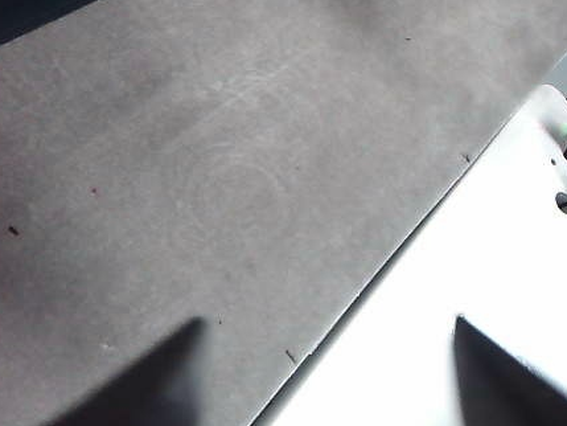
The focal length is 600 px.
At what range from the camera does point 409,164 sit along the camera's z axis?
0.43 metres

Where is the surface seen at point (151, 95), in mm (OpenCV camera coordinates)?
(-77, -69, 358)

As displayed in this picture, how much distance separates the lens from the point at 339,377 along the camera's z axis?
0.35 m

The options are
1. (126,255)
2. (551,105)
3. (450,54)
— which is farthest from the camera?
(551,105)

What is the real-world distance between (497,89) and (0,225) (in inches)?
15.55

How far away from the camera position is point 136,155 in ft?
1.12

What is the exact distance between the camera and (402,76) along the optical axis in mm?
459

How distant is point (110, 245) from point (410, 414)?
0.20m

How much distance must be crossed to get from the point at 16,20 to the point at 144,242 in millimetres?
139

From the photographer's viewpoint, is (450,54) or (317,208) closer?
(317,208)

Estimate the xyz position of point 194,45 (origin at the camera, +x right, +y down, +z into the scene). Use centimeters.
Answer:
(-5.6, -10.6, 38.3)

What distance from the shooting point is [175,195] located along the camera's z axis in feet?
1.13

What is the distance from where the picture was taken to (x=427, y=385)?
1.246 ft

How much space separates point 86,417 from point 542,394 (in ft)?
0.21

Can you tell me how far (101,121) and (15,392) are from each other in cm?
14.4

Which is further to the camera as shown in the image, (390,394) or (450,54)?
(450,54)

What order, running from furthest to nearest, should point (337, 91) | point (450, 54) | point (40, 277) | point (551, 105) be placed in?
point (551, 105) → point (450, 54) → point (337, 91) → point (40, 277)

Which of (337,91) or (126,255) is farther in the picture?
(337,91)

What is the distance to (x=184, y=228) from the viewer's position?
1.122 ft

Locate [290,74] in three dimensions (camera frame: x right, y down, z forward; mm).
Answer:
(4, -95, 410)

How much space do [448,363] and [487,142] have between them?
18.6 centimetres

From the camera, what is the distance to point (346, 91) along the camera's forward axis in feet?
1.41

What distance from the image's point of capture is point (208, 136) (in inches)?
14.41
